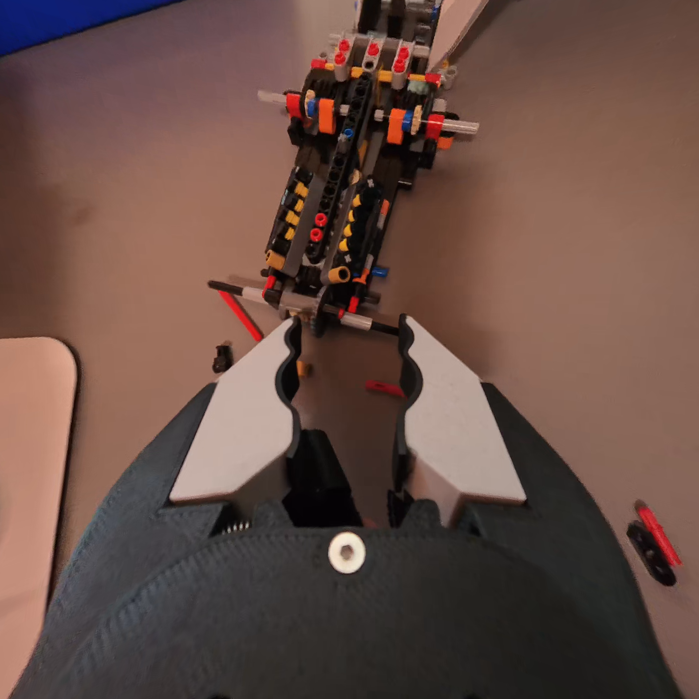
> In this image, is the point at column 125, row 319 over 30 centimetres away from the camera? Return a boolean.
False
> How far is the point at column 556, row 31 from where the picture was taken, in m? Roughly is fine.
0.18 metres.
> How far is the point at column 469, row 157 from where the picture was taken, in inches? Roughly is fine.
7 inches.
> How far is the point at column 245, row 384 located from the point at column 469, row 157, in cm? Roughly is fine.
18 centimetres.
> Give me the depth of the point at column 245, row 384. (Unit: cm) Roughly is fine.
9 centimetres.
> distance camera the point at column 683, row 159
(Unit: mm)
155 millimetres.
